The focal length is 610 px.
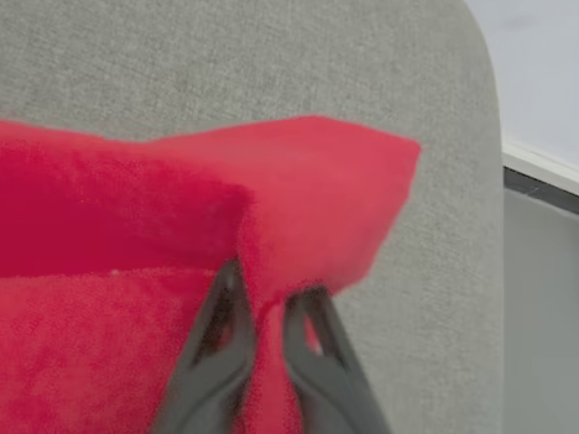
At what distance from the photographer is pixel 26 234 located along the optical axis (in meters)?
0.149

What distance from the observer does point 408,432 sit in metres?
0.235

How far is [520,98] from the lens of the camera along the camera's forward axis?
652mm

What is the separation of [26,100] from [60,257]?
3.27 inches

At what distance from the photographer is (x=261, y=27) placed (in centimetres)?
27.2

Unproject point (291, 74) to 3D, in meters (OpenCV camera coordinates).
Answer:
(0.000, -0.063, 0.270)

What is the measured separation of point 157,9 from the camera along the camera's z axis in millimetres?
248

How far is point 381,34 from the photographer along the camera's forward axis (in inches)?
12.29

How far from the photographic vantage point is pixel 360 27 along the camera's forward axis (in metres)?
0.305

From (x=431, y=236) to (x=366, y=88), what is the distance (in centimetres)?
7.6

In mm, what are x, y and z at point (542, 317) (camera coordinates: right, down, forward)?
(352, 139, 852)

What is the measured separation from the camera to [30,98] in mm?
208

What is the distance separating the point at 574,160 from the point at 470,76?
45.9cm

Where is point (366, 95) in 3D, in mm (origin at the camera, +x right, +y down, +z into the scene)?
(36, -57, 289)

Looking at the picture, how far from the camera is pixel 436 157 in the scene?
30.0cm
